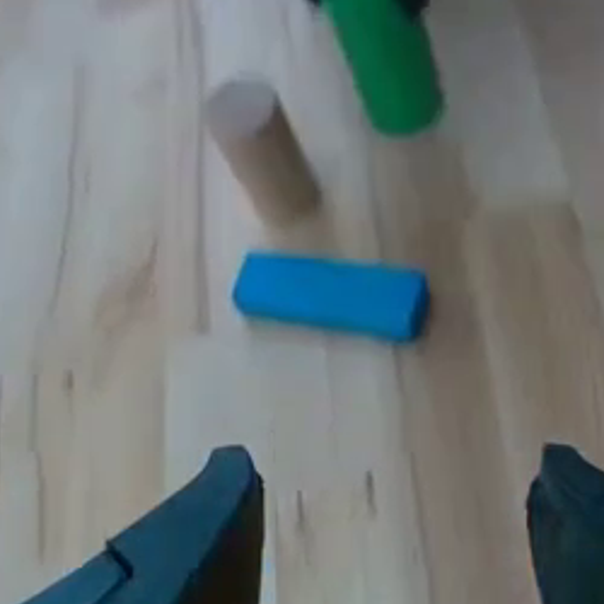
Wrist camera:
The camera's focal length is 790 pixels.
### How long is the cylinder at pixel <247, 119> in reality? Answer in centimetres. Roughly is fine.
6 cm.

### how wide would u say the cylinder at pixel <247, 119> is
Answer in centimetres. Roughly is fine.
3 cm.

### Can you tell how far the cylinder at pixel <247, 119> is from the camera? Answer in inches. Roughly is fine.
12 in.

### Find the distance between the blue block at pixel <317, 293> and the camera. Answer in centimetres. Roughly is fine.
31 cm.

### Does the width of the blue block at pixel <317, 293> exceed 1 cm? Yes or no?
Yes.

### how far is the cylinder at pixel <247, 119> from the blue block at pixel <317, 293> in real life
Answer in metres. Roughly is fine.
0.07 m.

